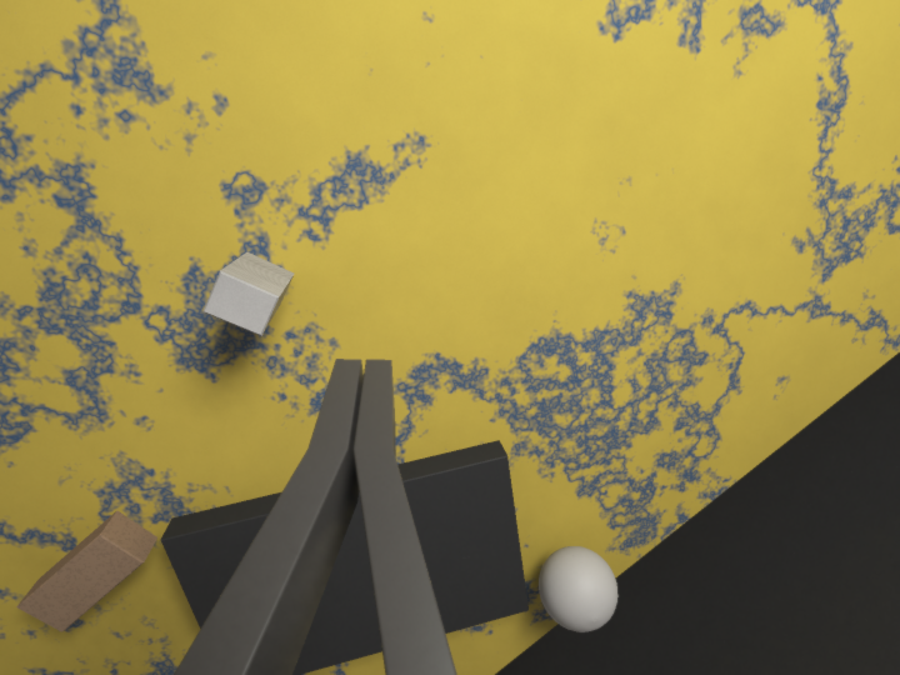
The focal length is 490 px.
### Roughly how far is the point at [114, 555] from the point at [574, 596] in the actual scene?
314 millimeters.

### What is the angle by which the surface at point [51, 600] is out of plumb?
90 degrees.

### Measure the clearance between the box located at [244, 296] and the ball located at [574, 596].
279 millimeters.

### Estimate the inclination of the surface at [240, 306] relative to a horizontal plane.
0 degrees.

